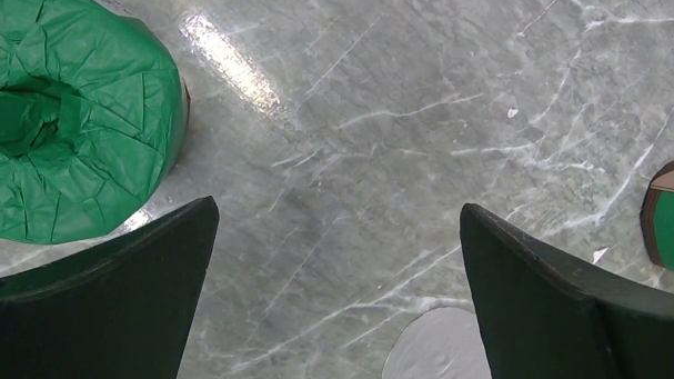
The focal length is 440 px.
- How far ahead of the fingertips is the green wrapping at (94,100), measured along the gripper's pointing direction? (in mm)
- 58 mm.
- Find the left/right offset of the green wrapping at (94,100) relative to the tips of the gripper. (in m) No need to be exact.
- Just about 0.11 m to the left.
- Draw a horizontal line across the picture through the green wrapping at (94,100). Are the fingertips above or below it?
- In the picture, the fingertips are below the green wrapping at (94,100).
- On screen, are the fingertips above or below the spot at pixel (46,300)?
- In the picture, the fingertips are above the spot at pixel (46,300).
